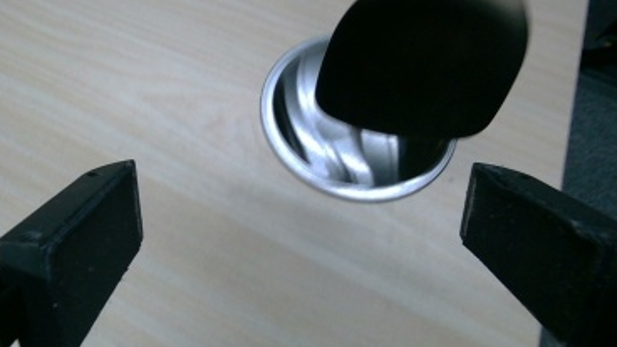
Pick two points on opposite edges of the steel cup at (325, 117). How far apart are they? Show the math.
Real size ≈ 13.5 cm
Endpoints: (270, 72), (415, 190)
Apparent size = sqrt((415 - 270)^2 + (190 - 72)^2) = 187 px
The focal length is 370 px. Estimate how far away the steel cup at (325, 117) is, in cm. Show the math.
Distance from the camera = focal length * real size / apparent size = 370 * 13.5 / 187 = 26.7 cm
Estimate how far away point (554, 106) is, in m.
0.285
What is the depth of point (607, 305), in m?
0.061
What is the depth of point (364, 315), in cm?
21.6
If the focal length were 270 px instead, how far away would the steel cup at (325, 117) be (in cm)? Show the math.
Distance from the camera = focal length * real size / apparent size = 270 * 13.5 / 187 = 19.5 cm
